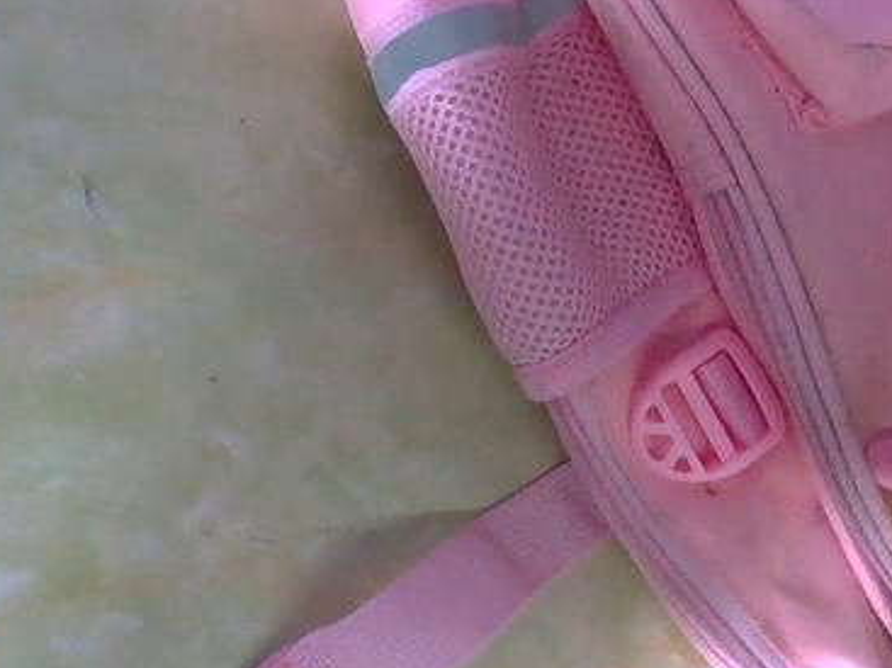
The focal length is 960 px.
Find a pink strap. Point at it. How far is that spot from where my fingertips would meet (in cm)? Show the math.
Where the fingertips would meet: pixel (446, 584), depth ≈ 9.5 cm
Pink strap: pixel (443, 613), depth ≈ 24.7 cm
Ahead = object depth - fingertip depth = 24.7 - 9.5 = 15.2 cm
Right of the fingertips ≈ 0.1 cm
Down from the fingertips ≈ 5.5 cm
Distance = sqrt(ahead^2 + right^2 + down^2) = sqrt(15.2^2 + 0.1^2 + 5.5^2) = 16.2 cm
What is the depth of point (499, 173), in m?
0.223
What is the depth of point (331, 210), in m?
0.254
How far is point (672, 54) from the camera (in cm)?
21.1
